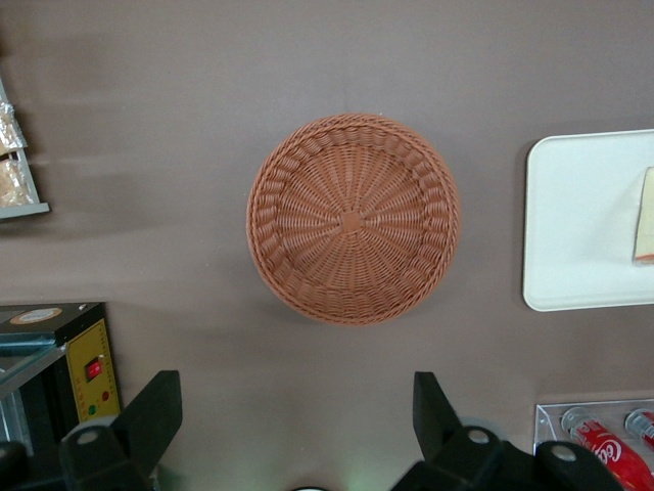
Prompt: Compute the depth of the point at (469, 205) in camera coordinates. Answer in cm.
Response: 59.4

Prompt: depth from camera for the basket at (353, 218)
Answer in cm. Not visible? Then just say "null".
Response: 59.1

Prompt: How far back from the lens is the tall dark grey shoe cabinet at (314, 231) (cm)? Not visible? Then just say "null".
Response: null

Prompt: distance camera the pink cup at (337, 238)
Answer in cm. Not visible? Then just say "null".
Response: null

